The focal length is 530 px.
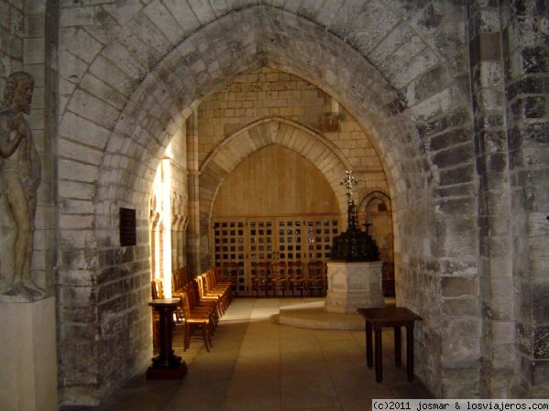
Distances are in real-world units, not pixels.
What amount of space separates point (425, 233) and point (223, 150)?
7.68m

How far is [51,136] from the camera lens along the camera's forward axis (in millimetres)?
4599

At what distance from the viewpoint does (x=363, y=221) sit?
1151 cm

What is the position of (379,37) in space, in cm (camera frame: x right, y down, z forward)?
(91, -145, 459)

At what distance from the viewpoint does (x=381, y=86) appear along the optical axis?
4.80 metres

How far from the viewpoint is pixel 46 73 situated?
14.8 feet

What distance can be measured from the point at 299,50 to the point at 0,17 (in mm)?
2770

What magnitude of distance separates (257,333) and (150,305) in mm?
2496

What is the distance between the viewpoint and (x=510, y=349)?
415cm

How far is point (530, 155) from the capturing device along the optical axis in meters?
3.89

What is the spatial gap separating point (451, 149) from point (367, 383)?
7.81 feet

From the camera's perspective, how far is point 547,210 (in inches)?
151

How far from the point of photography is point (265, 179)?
12.4 meters

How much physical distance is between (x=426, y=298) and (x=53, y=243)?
3.39 meters

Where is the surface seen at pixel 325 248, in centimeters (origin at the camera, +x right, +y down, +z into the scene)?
(118, 99, 1228)

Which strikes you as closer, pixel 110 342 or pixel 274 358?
pixel 110 342

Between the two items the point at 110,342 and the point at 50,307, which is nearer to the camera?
the point at 50,307

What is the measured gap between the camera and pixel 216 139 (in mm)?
11829

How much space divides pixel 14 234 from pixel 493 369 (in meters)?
3.82

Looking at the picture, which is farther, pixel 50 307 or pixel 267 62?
pixel 267 62

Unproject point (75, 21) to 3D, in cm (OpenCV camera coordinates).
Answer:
(-177, -164, 475)

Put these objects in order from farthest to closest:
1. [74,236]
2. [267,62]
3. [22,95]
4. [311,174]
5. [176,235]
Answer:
[311,174], [176,235], [267,62], [74,236], [22,95]

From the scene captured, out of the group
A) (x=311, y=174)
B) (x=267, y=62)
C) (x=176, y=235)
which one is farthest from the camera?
(x=311, y=174)
